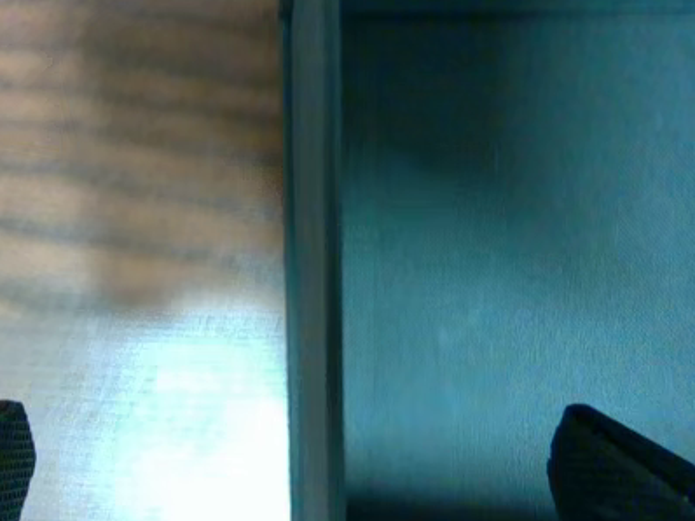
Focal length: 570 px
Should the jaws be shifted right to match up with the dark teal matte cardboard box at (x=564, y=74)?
Yes
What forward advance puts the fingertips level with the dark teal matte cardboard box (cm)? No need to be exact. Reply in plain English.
About 8cm, forward only.
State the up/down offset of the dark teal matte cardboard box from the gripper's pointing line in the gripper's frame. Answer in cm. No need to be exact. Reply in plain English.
Go 4cm up.
